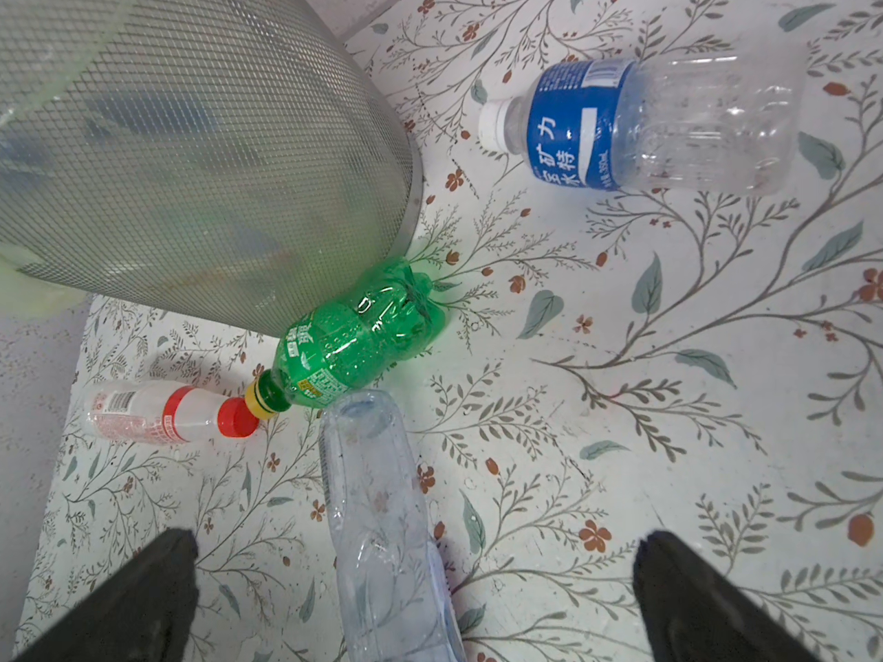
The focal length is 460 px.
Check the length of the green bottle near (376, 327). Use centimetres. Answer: About 16.3 centimeters.
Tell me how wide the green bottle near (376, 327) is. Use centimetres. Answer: About 5.8 centimeters.
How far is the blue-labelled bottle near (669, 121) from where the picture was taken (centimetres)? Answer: About 22.2 centimeters.
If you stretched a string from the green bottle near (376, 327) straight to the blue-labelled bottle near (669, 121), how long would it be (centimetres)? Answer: About 19.0 centimeters.
